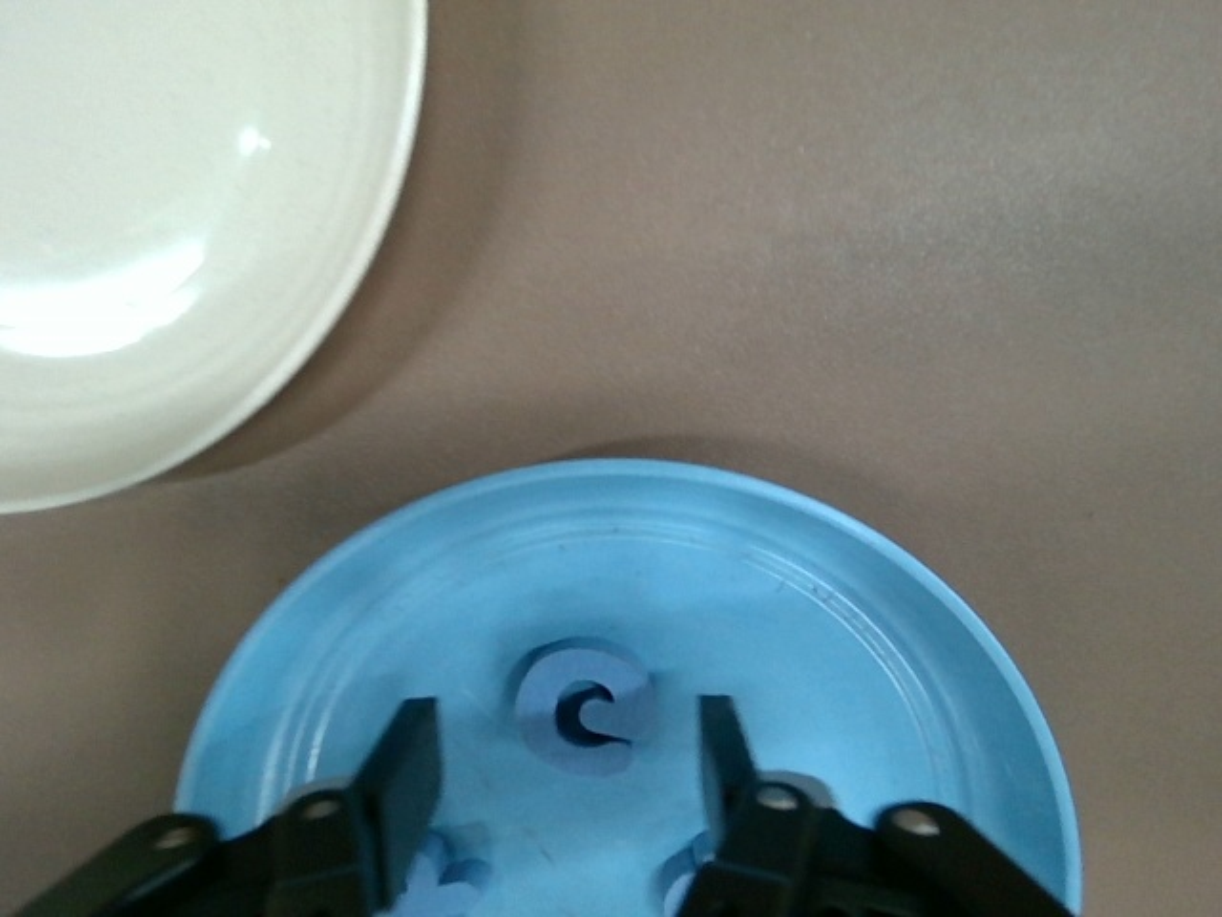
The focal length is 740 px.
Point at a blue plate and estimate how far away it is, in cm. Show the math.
Position in the image: (745, 591)
Endpoints: (214, 688), (1028, 688)
Size in pixels = 1028 - 214 = 814 px
Real size ~ 17.5 cm
Distance from the camera = focal length * real size / size in pixels = 740 * 17.5 / 814 = 15.9 cm
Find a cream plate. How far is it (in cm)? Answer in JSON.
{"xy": [205, 157], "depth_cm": 16.4}
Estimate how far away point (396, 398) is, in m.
0.176
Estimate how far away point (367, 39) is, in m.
0.154
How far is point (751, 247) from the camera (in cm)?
16.8
